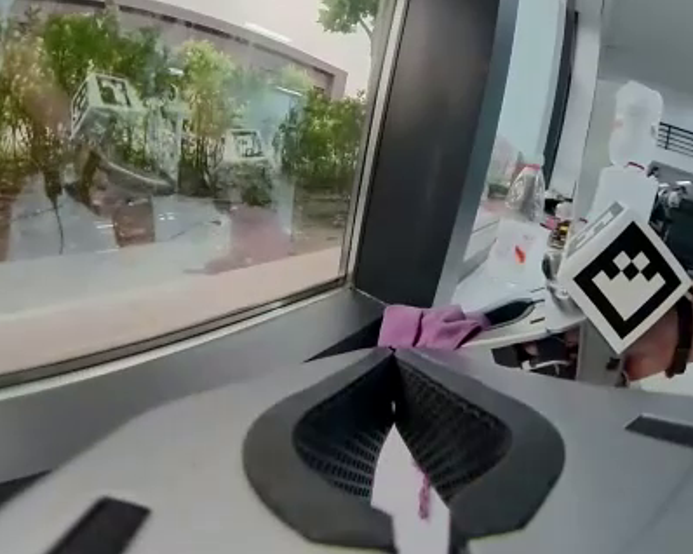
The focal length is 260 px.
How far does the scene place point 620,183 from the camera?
855 millimetres

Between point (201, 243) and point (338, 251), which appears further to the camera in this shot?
point (338, 251)

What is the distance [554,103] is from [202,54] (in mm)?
1985

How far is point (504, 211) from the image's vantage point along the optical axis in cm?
51.2

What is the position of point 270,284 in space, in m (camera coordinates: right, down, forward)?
(-0.083, 0.010, 0.294)

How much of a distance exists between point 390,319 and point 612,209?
0.697 feet

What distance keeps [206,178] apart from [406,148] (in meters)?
0.200

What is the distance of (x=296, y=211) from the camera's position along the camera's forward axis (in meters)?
0.278

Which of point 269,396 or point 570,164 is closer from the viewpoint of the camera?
point 269,396

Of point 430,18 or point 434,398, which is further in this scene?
point 430,18

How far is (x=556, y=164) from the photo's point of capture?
1.808 metres

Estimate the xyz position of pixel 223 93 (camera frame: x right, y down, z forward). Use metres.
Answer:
(-0.107, -0.144, 0.178)

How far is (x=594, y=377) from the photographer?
0.435 ft

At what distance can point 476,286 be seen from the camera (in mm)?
526

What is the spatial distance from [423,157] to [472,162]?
0.170ft

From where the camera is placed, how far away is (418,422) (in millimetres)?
95

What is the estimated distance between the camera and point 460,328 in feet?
0.671

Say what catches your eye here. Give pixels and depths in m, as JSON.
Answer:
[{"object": "cloth", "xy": [429, 330], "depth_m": 0.224}]
